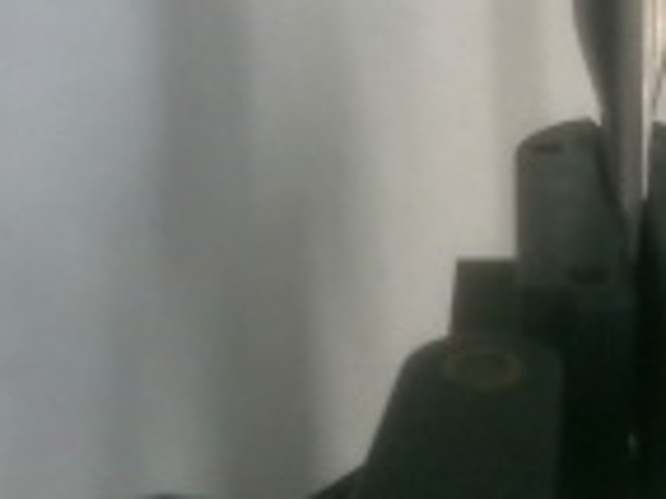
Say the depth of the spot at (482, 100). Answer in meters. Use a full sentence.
The camera sees the spot at (482, 100) at a depth of 0.141m.
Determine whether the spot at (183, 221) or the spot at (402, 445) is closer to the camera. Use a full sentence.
Between the spot at (183, 221) and the spot at (402, 445), the one more in the foreground is the spot at (402, 445).
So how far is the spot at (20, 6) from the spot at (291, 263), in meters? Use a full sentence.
The Euclidean distance from the spot at (20, 6) to the spot at (291, 263) measures 0.042m.
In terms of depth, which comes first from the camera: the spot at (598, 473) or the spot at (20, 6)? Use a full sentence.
Comparing how far the spot at (598, 473) and the spot at (20, 6) are from the camera, the nearer is the spot at (598, 473).
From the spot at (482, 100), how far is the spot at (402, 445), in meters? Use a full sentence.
Going straight from the spot at (482, 100) to the spot at (402, 445) covers 0.085m.
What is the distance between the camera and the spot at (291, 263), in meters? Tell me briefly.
The spot at (291, 263) sits 0.128m from the camera.
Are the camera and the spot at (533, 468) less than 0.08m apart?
yes
